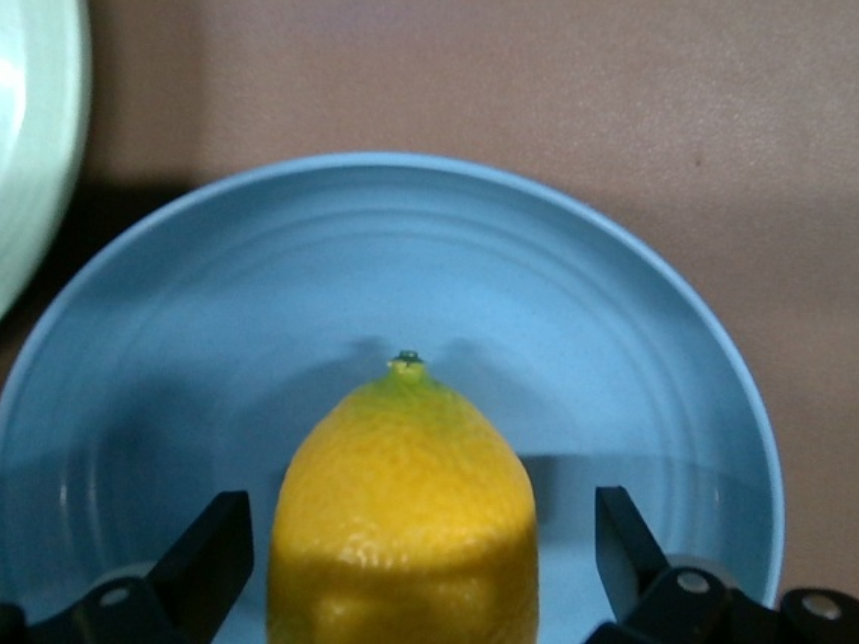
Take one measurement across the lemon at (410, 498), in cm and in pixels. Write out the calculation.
True span ≈ 5.3 cm
Edges: (279, 498), (534, 498)
Span in the image = 534 - 279 = 255 px
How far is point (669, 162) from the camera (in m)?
0.151
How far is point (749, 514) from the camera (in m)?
0.146
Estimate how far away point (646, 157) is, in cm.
15.1
